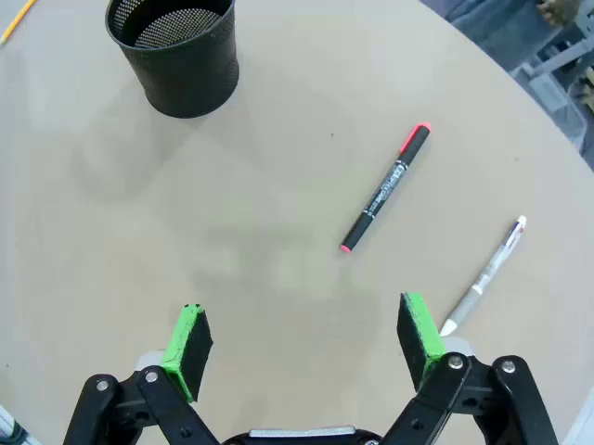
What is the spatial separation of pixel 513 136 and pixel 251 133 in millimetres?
261

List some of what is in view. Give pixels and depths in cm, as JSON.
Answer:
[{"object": "holder", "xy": [177, 51], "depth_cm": 15.7}, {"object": "white-silver pen", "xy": [484, 276], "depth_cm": 26.5}]

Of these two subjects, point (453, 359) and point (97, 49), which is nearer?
point (453, 359)

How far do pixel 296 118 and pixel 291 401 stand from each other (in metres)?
0.223

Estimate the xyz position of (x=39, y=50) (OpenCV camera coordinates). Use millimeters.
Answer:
(-259, -181, 229)

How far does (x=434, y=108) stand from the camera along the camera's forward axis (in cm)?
27.6

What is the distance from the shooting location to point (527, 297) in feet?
0.901

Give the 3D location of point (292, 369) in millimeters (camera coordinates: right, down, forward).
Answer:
(-4, 105, 240)

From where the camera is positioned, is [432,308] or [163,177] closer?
[163,177]

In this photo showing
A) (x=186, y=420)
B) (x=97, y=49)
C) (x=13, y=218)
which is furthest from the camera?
(x=97, y=49)

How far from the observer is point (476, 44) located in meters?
0.824

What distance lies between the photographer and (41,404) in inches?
8.07

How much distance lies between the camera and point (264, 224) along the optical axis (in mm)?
247

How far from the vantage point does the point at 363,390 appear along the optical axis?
0.806 ft

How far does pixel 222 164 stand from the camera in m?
0.246

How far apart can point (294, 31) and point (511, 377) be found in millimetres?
296

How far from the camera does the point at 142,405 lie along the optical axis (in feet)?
0.273

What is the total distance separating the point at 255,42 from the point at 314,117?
8.8 centimetres
